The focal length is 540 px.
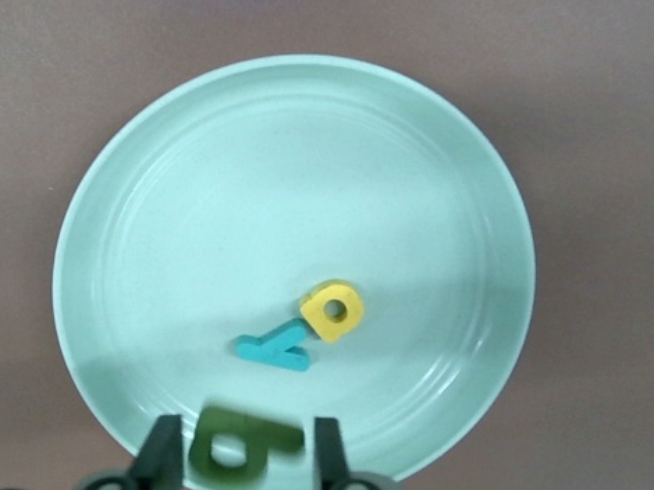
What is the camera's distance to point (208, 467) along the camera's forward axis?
135 millimetres

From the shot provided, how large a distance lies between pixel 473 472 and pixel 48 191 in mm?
253

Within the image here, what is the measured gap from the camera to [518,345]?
0.24 m

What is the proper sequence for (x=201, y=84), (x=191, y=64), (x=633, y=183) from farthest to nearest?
(x=633, y=183) > (x=191, y=64) > (x=201, y=84)

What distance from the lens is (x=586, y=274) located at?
10.46 inches

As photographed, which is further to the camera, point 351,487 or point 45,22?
point 45,22

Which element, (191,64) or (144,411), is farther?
(144,411)

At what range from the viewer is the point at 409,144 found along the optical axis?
0.23 meters

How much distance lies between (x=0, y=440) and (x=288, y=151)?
0.20 metres

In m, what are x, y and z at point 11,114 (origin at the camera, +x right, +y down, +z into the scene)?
(-0.128, -0.053, 0.209)

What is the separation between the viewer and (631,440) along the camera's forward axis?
0.30m

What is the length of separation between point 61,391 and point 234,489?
15.0cm

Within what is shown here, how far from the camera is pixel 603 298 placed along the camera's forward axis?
0.27m

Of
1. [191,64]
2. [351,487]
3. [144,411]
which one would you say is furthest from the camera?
[144,411]

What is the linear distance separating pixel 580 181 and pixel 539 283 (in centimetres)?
5.0

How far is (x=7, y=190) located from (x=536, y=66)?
0.23 meters

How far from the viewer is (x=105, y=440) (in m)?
0.26

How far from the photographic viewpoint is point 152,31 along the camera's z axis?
208 millimetres

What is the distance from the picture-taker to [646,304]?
0.28 metres

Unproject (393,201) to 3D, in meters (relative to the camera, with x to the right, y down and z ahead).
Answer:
(0.028, -0.019, 0.236)

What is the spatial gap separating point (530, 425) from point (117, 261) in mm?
223

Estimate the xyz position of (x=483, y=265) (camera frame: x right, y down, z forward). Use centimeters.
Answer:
(6.8, 0.9, 24.3)

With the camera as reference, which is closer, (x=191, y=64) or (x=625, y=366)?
(x=191, y=64)
